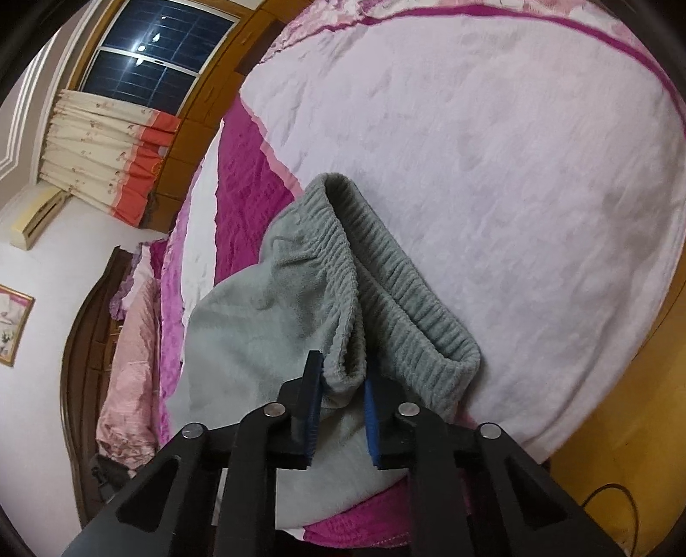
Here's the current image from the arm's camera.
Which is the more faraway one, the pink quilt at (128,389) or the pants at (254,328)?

pink quilt

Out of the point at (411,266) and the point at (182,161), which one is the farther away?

point at (182,161)

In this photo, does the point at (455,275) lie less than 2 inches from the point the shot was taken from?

no

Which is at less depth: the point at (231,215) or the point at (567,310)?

point at (567,310)

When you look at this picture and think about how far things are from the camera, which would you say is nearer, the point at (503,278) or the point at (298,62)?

point at (503,278)

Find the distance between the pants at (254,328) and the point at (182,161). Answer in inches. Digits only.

97.4

